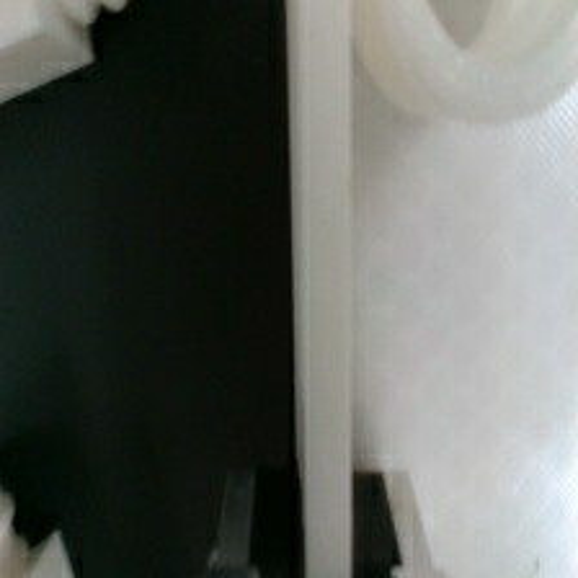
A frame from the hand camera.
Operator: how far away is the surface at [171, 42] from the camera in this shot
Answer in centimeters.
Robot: 13.5
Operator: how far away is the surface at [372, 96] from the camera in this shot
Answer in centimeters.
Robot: 12.2
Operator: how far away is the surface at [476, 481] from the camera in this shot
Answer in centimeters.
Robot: 13.4
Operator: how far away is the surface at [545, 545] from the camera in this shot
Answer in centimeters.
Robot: 13.8
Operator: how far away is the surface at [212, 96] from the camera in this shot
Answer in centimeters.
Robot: 13.6
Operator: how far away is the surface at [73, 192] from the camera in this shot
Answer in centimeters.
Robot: 13.7
